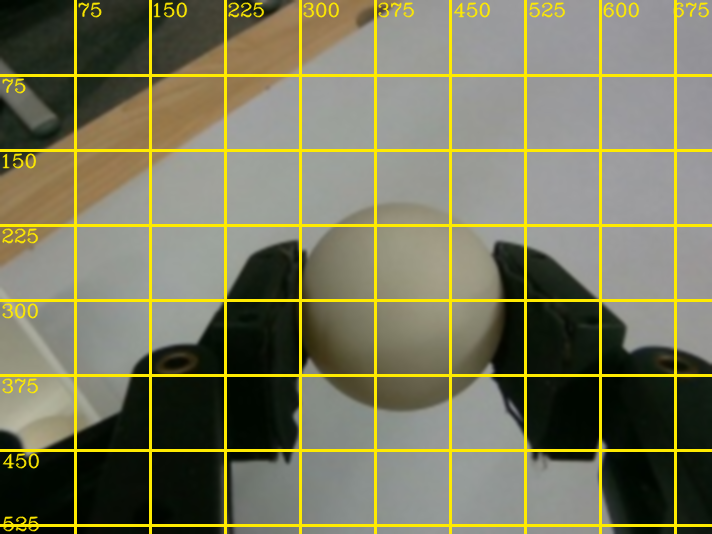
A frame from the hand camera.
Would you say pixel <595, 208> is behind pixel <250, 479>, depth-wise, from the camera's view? Yes
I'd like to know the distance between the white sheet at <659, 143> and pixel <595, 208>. 8.3 centimeters
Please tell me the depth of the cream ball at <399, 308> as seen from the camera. 8.3 centimeters
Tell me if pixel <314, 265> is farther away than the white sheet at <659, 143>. No
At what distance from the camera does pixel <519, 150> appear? 33.6 centimeters
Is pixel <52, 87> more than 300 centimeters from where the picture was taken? No
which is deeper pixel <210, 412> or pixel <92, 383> Pixel <92, 383>
